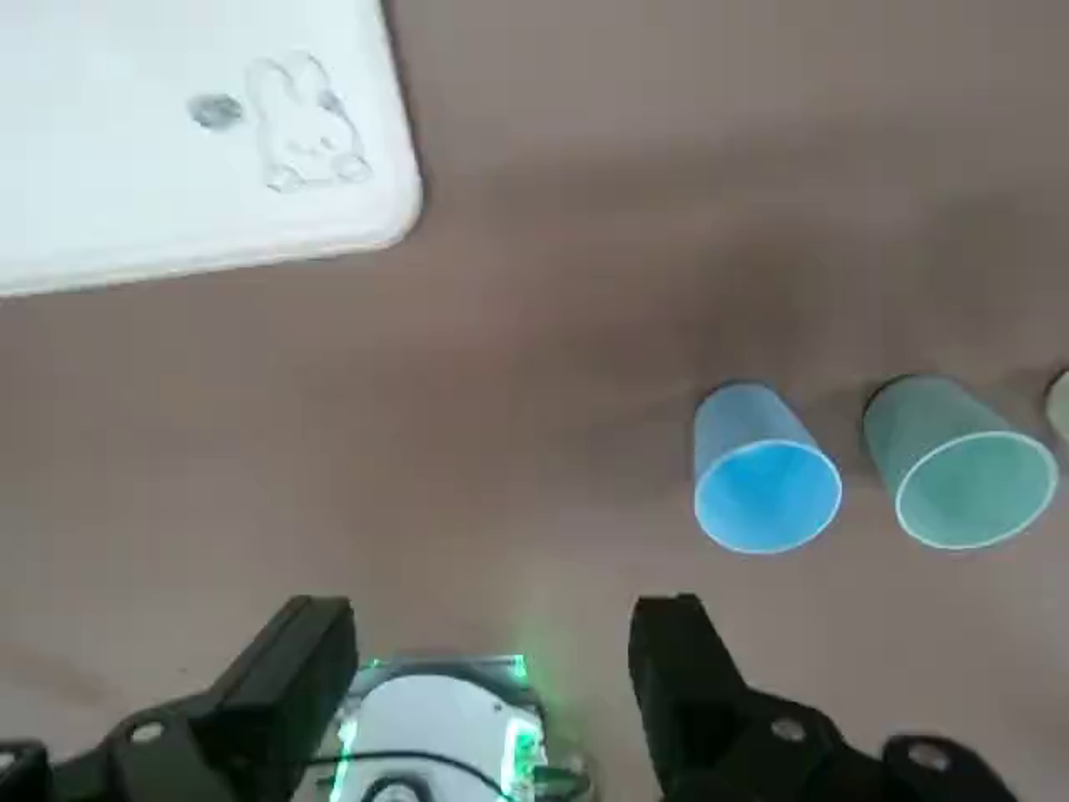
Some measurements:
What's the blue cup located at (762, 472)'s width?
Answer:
73 millimeters
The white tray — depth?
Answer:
350 millimeters
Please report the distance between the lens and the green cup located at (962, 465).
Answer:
376 millimeters
